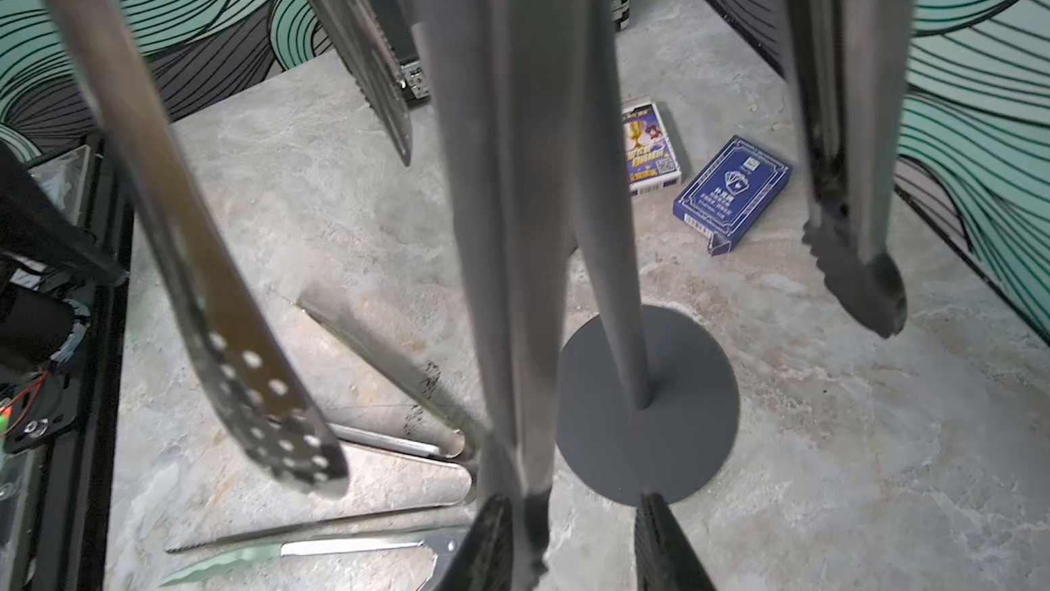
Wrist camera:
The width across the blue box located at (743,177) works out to 6 centimeters.
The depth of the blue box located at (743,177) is 41 centimeters.
